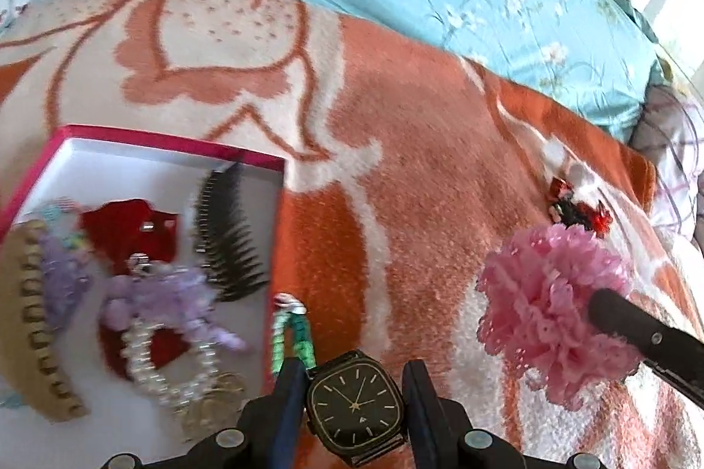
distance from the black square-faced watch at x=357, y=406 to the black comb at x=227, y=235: 17.3 centimetres
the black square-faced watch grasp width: 3.0 centimetres
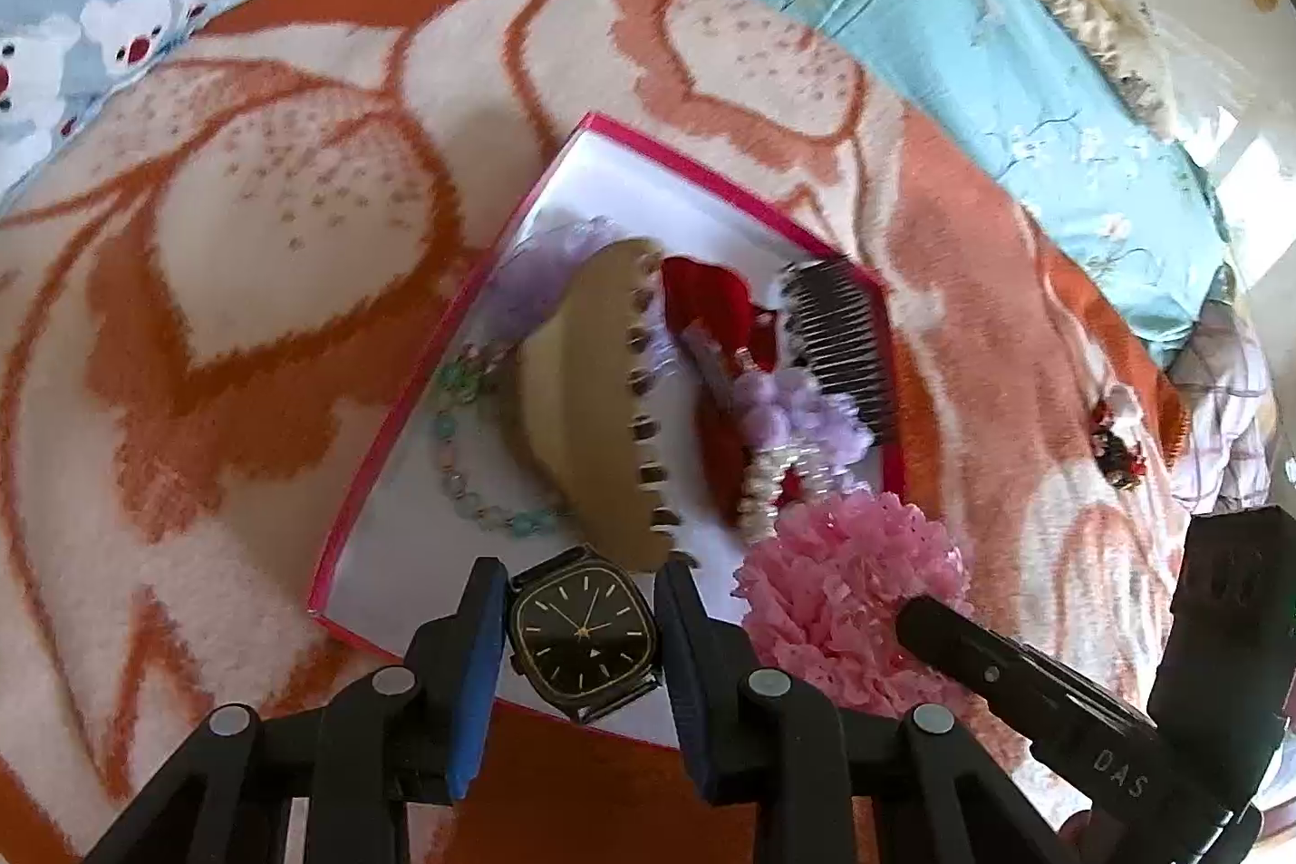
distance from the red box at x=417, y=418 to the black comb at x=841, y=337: 21.5 centimetres
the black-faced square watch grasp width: 3.1 centimetres
